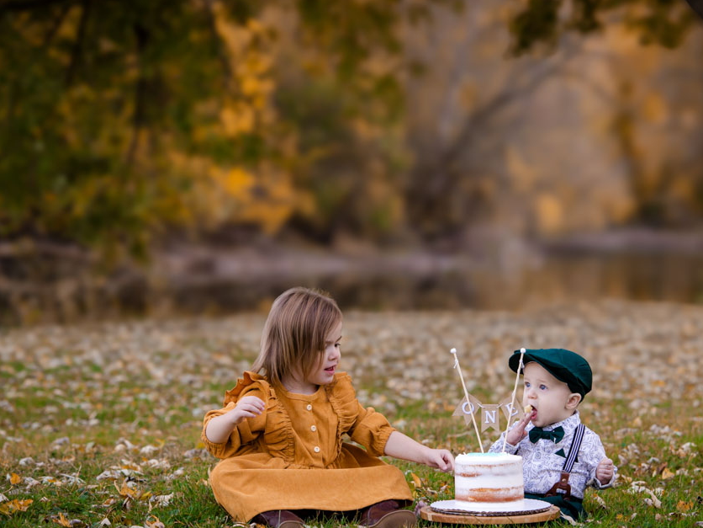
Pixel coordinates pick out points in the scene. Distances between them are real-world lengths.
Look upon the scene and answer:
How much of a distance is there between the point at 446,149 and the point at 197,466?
4766cm

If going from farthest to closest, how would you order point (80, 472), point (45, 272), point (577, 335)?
1. point (45, 272)
2. point (577, 335)
3. point (80, 472)

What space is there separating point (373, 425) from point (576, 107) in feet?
198

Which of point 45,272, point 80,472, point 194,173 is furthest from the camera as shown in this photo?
point 45,272

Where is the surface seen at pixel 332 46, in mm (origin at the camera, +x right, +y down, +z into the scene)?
(-473, -5496, 23270)

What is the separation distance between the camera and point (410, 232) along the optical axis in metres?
55.9

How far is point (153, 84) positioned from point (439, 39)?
34.1 meters

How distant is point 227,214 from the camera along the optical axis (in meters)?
42.3

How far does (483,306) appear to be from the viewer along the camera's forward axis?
28.4 metres

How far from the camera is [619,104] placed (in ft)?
177

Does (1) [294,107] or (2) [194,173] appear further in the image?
(1) [294,107]

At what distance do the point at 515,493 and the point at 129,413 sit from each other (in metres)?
6.87

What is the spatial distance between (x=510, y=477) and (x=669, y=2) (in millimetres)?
13970

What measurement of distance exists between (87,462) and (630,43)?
46569mm

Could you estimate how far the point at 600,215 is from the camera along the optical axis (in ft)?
229

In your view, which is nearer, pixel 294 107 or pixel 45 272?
pixel 45 272

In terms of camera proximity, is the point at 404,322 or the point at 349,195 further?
the point at 349,195

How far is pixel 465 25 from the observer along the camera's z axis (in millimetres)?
54294

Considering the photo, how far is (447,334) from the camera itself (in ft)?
61.7

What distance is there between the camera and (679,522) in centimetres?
604

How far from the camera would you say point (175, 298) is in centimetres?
3189

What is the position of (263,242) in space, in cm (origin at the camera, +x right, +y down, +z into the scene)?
(-485, -117, 5116)

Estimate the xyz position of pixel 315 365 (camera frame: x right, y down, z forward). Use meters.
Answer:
(-0.24, 0.68, 6.14)
